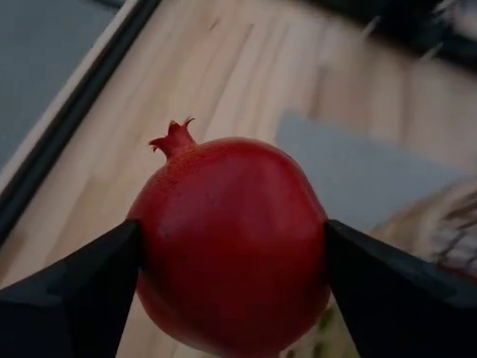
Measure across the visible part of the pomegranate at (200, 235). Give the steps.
Physical size ≈ 6.4 cm
Edge pixels: (129, 213), (323, 273)
Size in pixels = √((323 - 129)² + (273 - 213)²) = 203 px
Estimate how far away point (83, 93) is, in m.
0.357
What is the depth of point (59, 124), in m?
0.334
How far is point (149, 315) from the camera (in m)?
0.107
